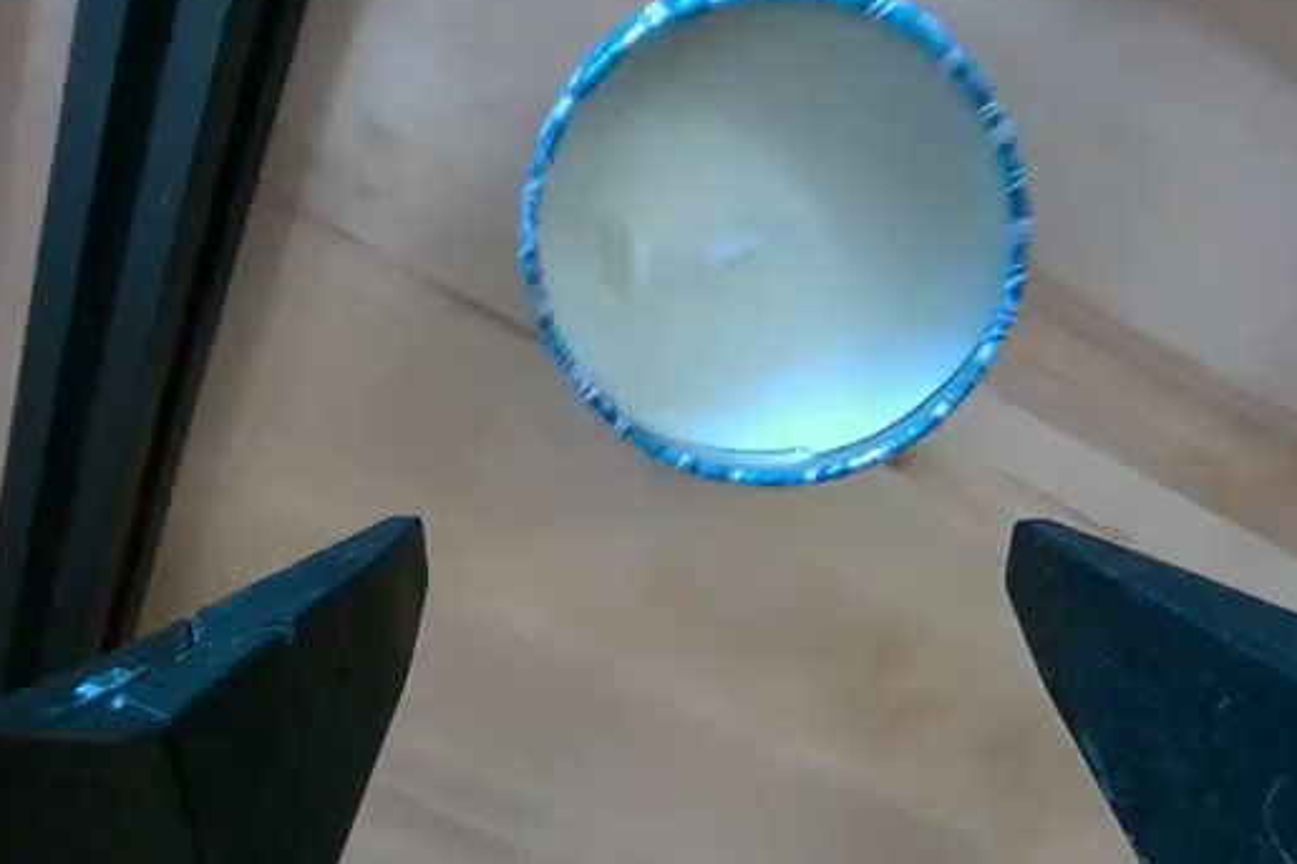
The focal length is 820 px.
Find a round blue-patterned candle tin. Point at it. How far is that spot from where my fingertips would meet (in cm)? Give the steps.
Where the fingertips would meet: pixel (715, 566), depth ≈ 11.0 cm
Round blue-patterned candle tin: pixel (776, 217), depth ≈ 9.5 cm
Ahead = object depth − fingertip depth = 9.5 − 11.0 = -1.5 cm
Right of the fingertips ≈ 0.6 cm
Down from the fingertips ≈ -4.3 cm
Straight-line distance = √(ahead² + right² + down²) = √((-1.5)² + 0.6² + (-4.3)²) = 4.6 cm
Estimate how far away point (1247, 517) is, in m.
0.139
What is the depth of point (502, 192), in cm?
12.7
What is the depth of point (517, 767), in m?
0.181
